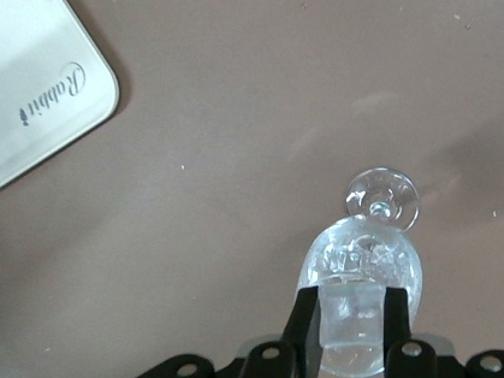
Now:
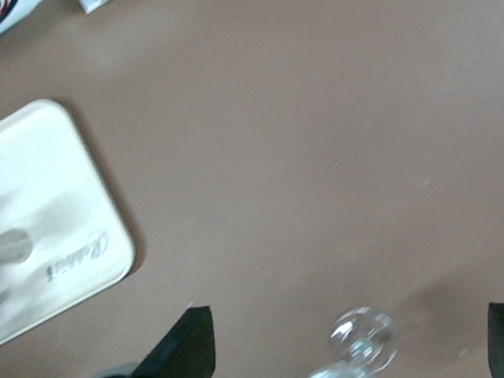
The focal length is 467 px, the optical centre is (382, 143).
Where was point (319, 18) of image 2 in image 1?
out of view
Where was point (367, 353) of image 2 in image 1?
[388, 214]
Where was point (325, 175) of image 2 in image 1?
[334, 8]
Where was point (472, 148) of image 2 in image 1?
out of view
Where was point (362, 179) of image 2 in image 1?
[380, 13]
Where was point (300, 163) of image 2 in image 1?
out of view
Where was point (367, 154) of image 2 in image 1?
out of view
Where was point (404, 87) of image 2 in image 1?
out of view
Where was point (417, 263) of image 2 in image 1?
[445, 113]
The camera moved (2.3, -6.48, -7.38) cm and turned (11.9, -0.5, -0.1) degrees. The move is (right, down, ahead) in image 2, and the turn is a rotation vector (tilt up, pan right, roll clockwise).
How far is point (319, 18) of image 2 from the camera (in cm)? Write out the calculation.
In image 1: out of view, so can't triangulate
Estimated depth ≈ 49.1 cm
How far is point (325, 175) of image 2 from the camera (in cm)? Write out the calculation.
In image 1: (334, 8)
Lens distortion: small
Without the rotation = (334, 8) rotated by (-11.9, 0.5, 0.1) degrees = (340, 109)
Disparity in y = 109 - 175 = -66 px
Pixels from centre = 109 - 143 = -34 px
Depth = (focal length · move down - pixels from centre · move ahead) / disparity = (467 · (-6.48) - (-34) · (-7.38)) / (-66) = (-3026.16 - 250.92) / (-66) = -3277.08 / (-66) = 49.7 cm
